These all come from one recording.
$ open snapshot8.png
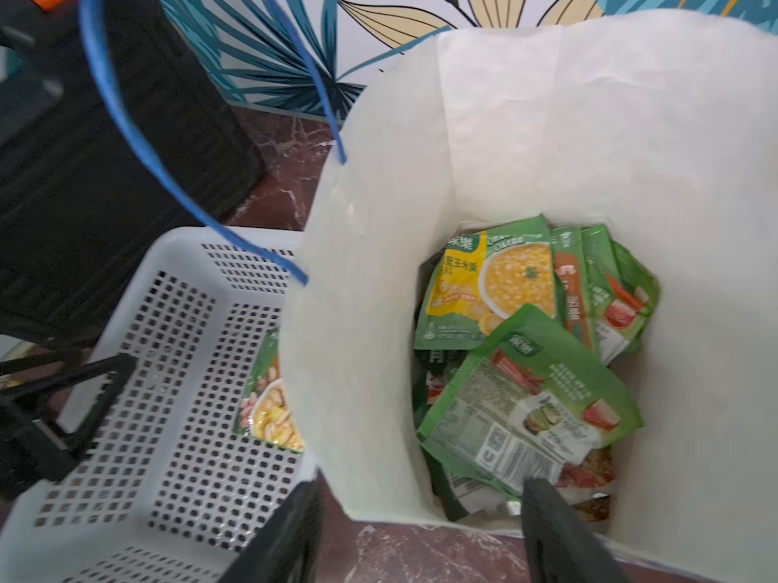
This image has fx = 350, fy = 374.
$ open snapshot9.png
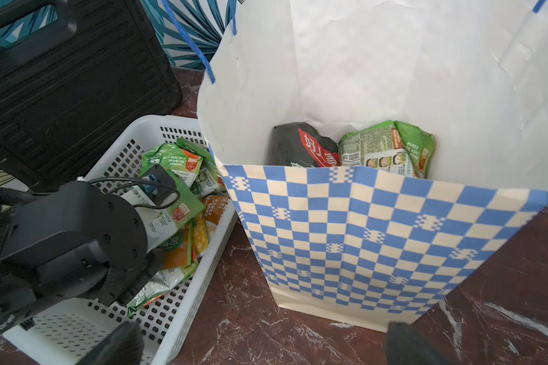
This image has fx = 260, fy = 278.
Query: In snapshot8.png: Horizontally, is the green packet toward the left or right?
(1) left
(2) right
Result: 2
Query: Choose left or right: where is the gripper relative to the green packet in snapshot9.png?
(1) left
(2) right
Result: 2
